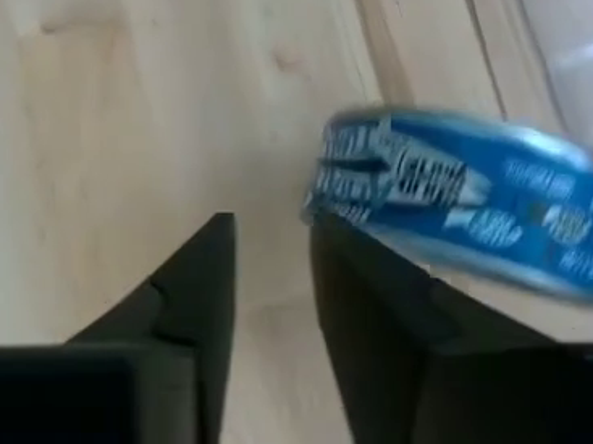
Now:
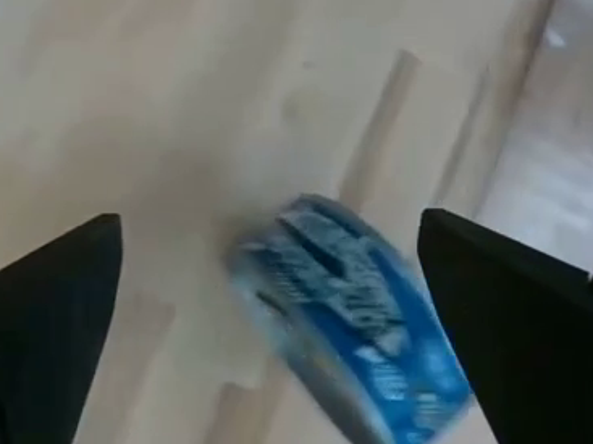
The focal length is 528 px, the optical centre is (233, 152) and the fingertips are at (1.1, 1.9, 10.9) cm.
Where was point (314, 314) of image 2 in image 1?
[386, 219]
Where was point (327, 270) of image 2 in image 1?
[369, 173]
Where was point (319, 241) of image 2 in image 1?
[350, 154]
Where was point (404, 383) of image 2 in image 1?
[511, 218]
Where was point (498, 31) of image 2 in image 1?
out of view
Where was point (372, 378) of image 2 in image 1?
[476, 237]
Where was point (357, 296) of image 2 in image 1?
[408, 176]
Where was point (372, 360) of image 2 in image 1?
[464, 221]
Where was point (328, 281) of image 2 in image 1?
[377, 182]
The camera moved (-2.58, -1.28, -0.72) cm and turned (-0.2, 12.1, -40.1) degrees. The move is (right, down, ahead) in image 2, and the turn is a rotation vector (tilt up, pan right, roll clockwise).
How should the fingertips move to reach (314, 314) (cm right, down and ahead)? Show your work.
Match in image 1: (386, 219)
Lens distortion: small
Without the rotation = (386, 219) rotated by (0.2, -12.1, 40.1) degrees = (204, 259)
Shift in x = 204 − 314 = -110 px
Pixels from centre = 204 − 233 = -29 px
Depth = (focal length × move right − pixels from centre × move ahead) / shift = (528 × (-2.58) − (-29) × (-0.72)) / (-110) = (-1362.24 − 20.88) / (-110) = -1383.12 / (-110) = 12.6 cm
Right of the camera = (x − centre x) × depth / focal length = (314 − 233) × 12.6 / 528 = 1.9 cm
Down from the camera = (y − centre y) × depth / focal length = (314 − 152) × 12.6 / 528 = 3.9 cm
From the fingertips = (right, down, depth) − fingertips = (1.9, 3.9, 12.6) − (1.1, 1.9, 10.9) = (0.8, 2.0, 1.7) cm
Would the fingertips close on that exact spot? no
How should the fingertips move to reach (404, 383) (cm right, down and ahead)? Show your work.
Match in image 1: (511, 218)
Lens distortion: small
Without the rotation = (511, 218) rotated by (0.2, -12.1, 40.1) degrees = (292, 328)
Shift in x = 292 − 404 = -112 px
Pixels from centre = 292 − 233 = 59 px
Depth = (focal length × move right − pixels from centre × move ahead) / shift = (528 × (-2.58) − 59 × (-0.72)) / (-112) = (-1362.24 − (-42.48)) / (-112) = -1319.76 / (-112) = 11.8 cm
Right of the camera = (x − centre x) × depth / focal length = (404 − 233) × 11.8 / 528 = 3.8 cm
Down from the camera = (y − centre y) × depth / focal length = (383 − 152) × 11.8 / 528 = 5.2 cm
From the fingertips = (right, down, depth) − fingertips = (3.8, 5.2, 11.8) − (1.1, 1.9, 10.9) = (2.7, 3.3, 0.9) cm
Would the fingertips close on that exact spot? no
